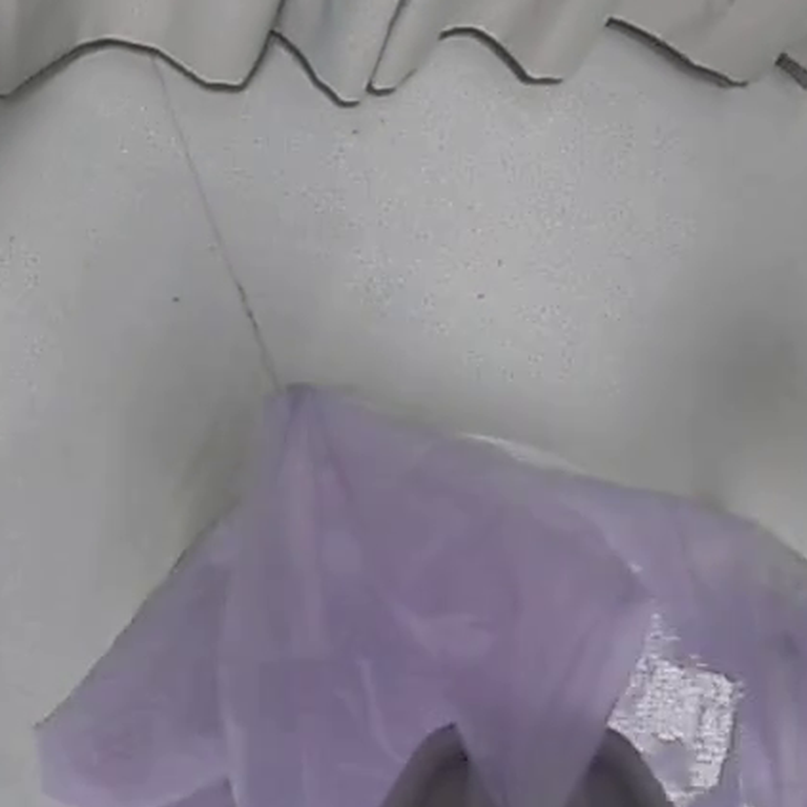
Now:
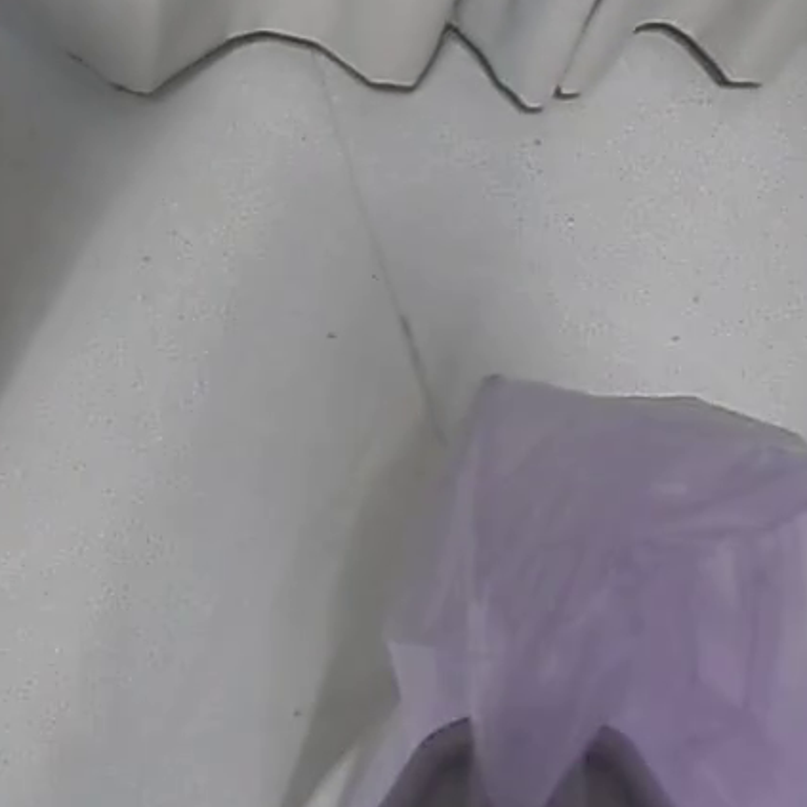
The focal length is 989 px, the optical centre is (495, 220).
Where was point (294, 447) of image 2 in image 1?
[148, 397]
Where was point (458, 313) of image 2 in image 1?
[289, 281]
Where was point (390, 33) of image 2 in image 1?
[219, 39]
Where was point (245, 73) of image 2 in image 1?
[91, 76]
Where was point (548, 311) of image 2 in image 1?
[369, 278]
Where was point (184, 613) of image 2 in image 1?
[58, 538]
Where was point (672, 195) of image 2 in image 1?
[480, 177]
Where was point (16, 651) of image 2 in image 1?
out of view
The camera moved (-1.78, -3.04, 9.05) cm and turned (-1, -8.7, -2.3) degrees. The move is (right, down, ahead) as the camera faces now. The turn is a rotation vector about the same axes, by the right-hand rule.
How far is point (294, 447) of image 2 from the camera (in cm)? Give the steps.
In image 1: (148, 397)
Lens distortion: too large to triangulate
Estimated depth ≈ 50.7 cm
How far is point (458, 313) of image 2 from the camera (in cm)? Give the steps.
In image 1: (289, 281)
Lens distortion: small
Without the rotation = (289, 281) rotated by (1, 8.7, 2.3) degrees = (440, 257)
Shift in y = 257 - 313 = -56 px
Pixels from centre = 257 - 220 = 37 px
Depth = (focal length × move down - pixels from centre × move ahead) / shift = (989 × (-3.04) - 37 × 9.05) / (-56) = (-3006.56 - 334.85) / (-56) = -3341.41 / (-56) = 59.7 cm
